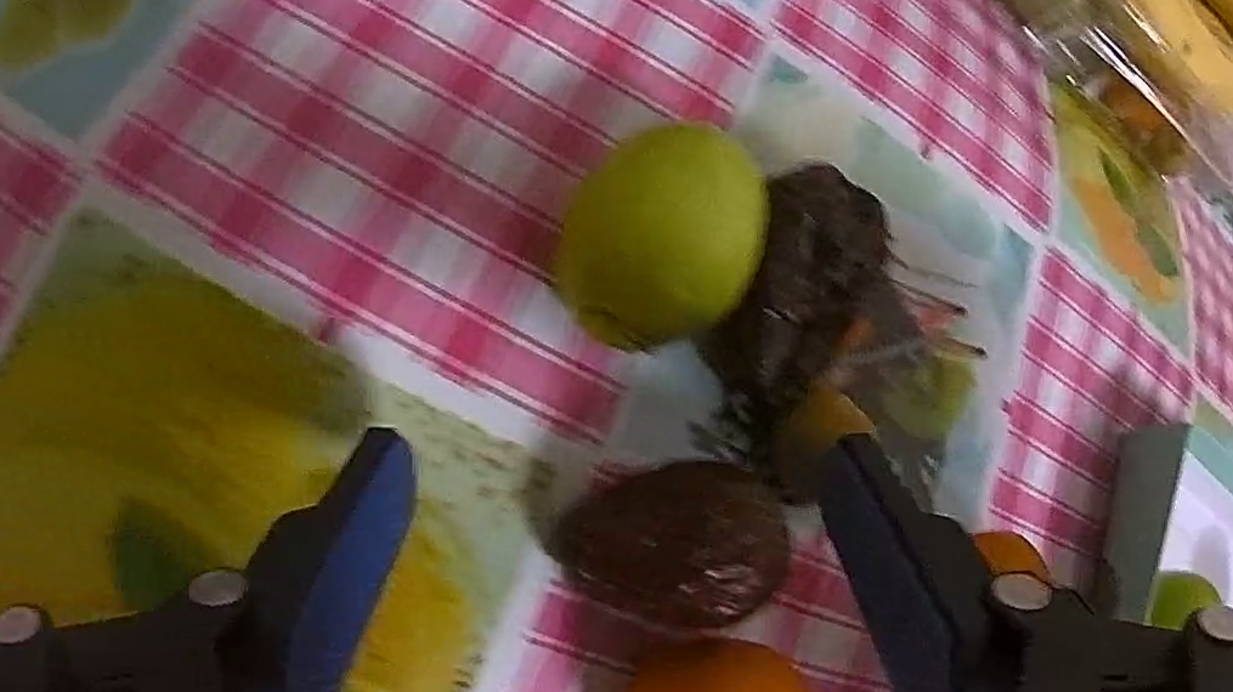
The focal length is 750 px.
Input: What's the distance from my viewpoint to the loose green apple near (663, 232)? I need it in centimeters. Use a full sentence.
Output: Along the camera's viewing axis, the loose green apple near (663, 232) is 13.4 cm out.
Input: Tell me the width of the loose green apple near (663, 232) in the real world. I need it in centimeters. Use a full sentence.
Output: The loose green apple near (663, 232) measures 3.9 cm across.
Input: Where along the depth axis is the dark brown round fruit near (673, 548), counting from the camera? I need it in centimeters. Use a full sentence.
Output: From where the picture was taken, the dark brown round fruit near (673, 548) is about 12.8 cm away.
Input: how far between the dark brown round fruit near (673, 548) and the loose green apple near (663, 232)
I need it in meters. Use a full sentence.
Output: The segment joining the dark brown round fruit near (673, 548) and the loose green apple near (663, 232) has a length of 0.058 m.
